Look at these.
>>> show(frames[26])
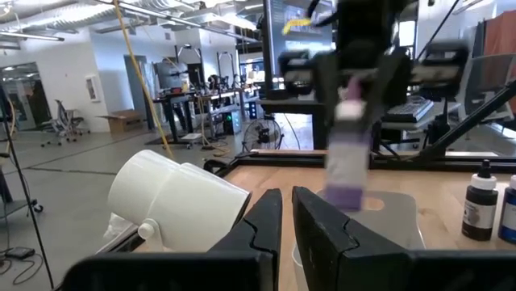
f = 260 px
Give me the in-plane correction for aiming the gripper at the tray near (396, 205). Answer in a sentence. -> Slide 18.8 cm right and 15.3 cm down.
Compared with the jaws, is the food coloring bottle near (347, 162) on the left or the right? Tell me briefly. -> Confirmed: right.
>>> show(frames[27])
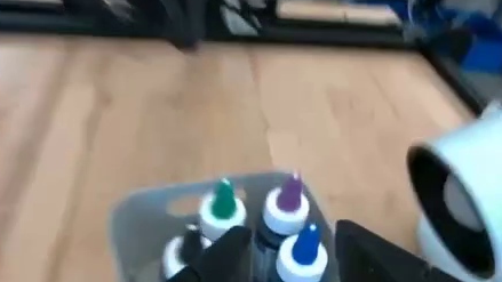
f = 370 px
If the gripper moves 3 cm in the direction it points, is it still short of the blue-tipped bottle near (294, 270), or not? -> Yes.
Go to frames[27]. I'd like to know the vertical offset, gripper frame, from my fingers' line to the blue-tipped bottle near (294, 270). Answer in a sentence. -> The blue-tipped bottle near (294, 270) is 6.4 cm down.
